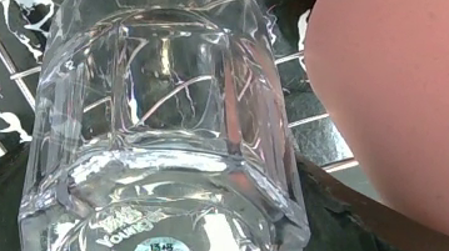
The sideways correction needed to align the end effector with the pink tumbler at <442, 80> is 6 cm to the right.
